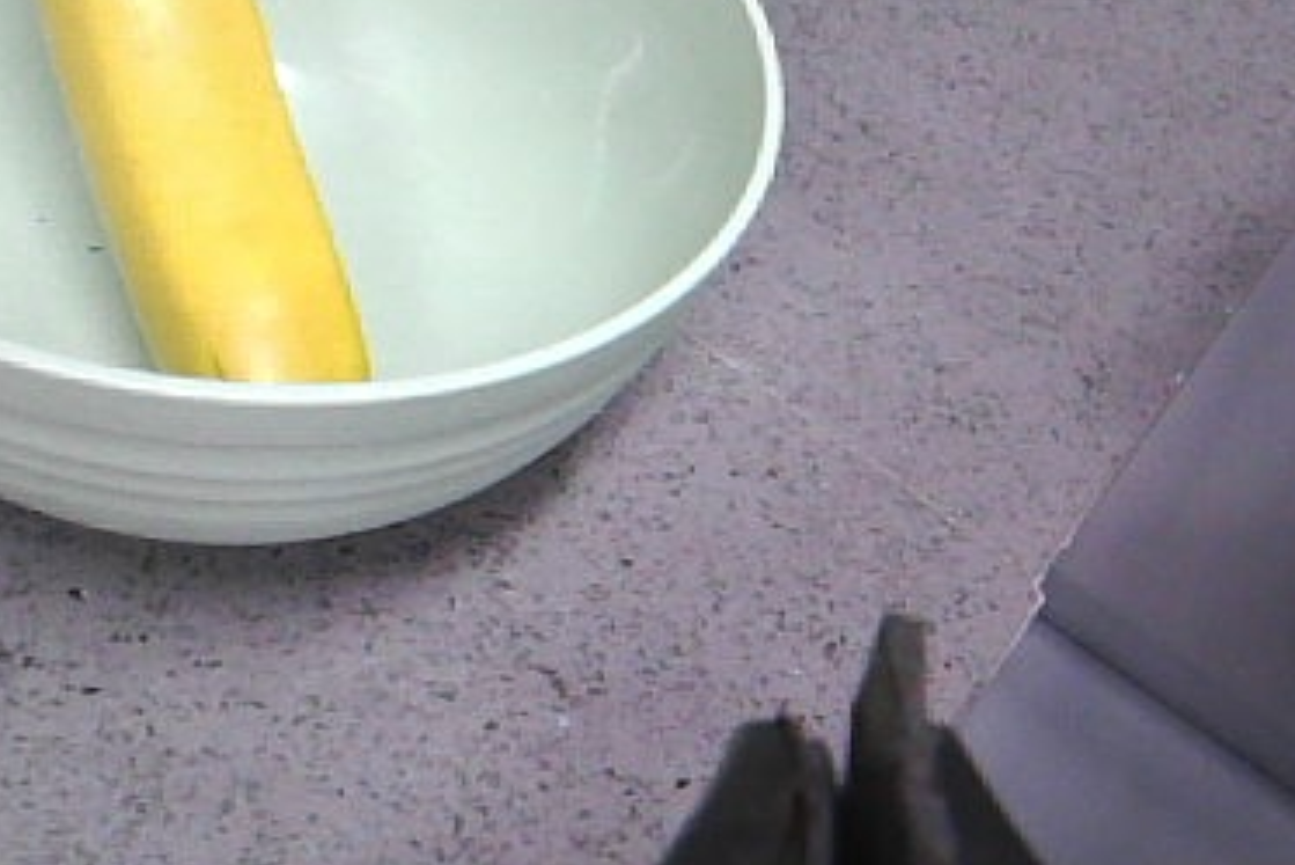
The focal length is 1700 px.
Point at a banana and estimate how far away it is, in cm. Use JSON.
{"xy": [241, 290], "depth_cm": 32.1}
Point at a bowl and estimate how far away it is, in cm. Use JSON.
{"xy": [525, 57], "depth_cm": 38.6}
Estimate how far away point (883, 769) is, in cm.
11.7
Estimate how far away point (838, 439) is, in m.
0.410
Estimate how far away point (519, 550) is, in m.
0.361
